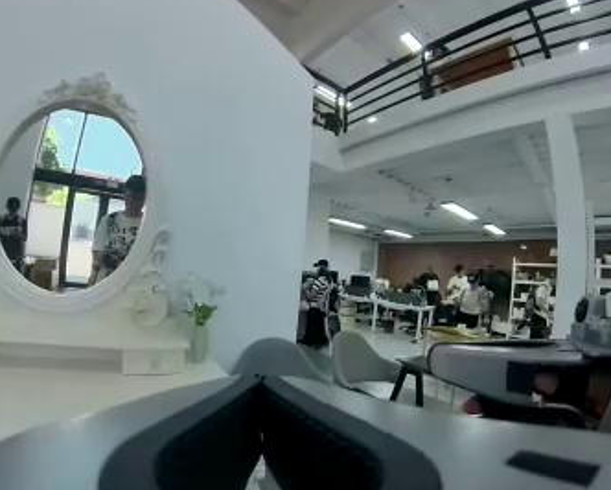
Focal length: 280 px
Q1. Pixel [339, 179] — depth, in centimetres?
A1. around 406.9 centimetres

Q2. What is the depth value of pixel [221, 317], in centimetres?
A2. around 94.9 centimetres

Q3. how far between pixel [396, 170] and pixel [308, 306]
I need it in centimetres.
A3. around 222.0 centimetres

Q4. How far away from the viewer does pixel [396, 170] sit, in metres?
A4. around 3.779 metres

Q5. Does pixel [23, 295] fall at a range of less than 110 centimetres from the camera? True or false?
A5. true

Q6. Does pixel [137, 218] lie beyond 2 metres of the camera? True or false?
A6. false

